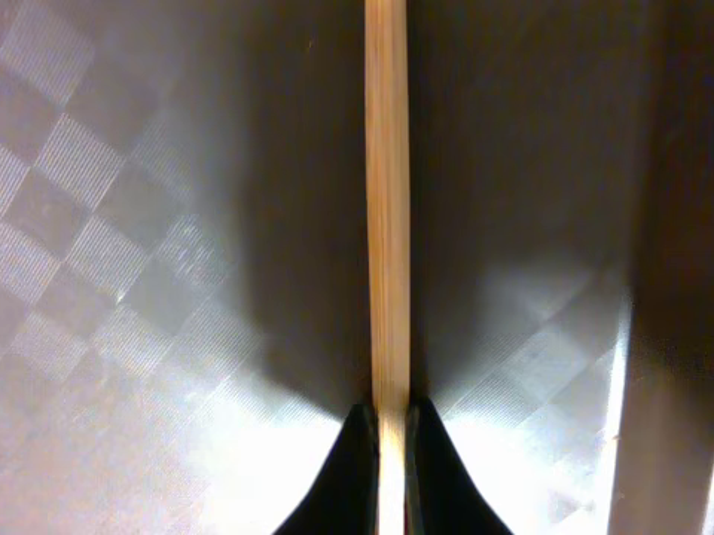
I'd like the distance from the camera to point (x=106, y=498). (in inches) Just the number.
4.4
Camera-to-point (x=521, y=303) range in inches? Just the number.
3.4
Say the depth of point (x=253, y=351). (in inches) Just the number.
3.8
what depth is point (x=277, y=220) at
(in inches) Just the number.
3.4
